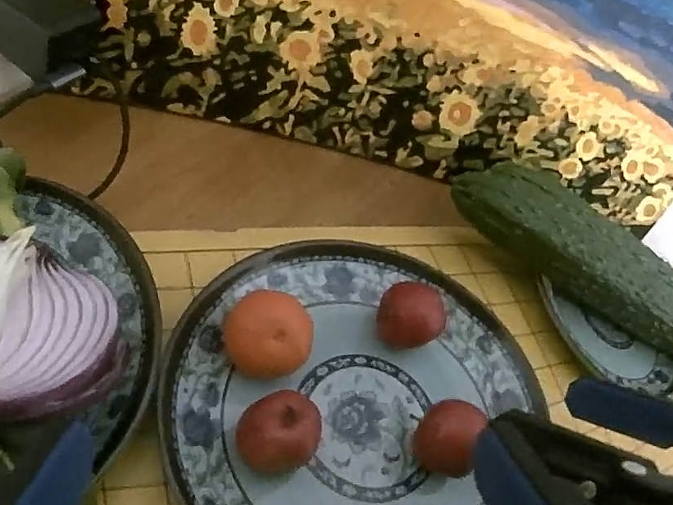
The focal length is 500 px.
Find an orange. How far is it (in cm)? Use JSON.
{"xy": [266, 329], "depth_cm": 18.7}
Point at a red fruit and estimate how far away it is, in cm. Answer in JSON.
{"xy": [447, 433], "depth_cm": 18.0}
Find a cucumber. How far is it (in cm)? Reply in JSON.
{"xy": [525, 211], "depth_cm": 24.9}
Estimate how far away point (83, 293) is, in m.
0.160
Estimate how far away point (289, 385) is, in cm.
20.6
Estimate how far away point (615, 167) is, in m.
0.308
